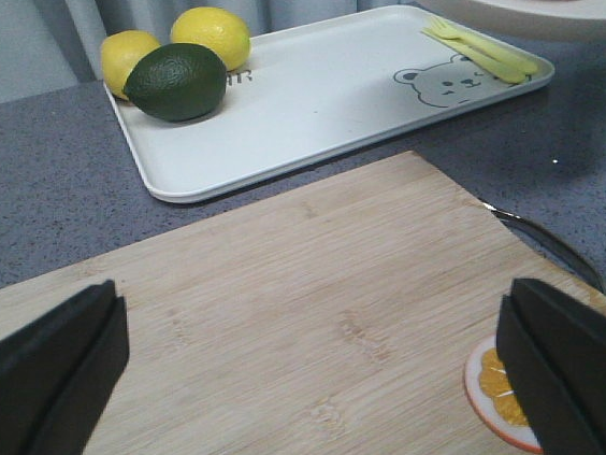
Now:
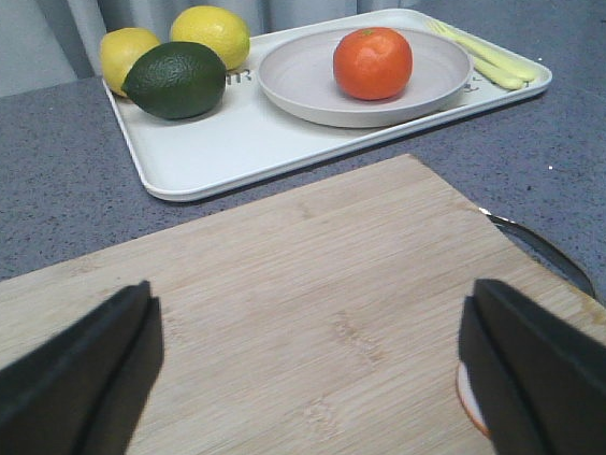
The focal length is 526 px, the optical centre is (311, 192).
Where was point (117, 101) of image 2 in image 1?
[119, 104]
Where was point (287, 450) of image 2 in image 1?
[295, 450]
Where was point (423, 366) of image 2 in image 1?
[431, 363]
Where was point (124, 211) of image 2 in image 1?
[127, 214]
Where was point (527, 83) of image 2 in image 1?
[529, 77]
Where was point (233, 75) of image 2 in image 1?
[234, 76]
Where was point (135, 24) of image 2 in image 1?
[136, 26]
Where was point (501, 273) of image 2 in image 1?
[507, 269]
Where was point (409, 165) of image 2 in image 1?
[412, 162]
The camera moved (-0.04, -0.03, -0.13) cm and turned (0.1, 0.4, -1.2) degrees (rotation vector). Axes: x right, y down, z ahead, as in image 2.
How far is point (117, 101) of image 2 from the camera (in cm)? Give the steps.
In image 1: (119, 104)
Lens distortion: small
With the camera's turn undone = (119, 104) rotated by (-0.1, -0.4, 1.2) degrees = (117, 101)
Parallax in x = 117 - 117 = 0 px, too small to triangulate
Depth by eye ~ 51.1 cm
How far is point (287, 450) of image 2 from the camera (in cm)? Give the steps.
In image 1: (295, 450)
Lens distortion: small
With the camera's turn undone = (295, 450) rotated by (-0.1, -0.4, 1.2) degrees = (286, 451)
Parallax in x = 286 - 287 = -1 px, too small to triangulate
Depth by eye ~ 21.5 cm
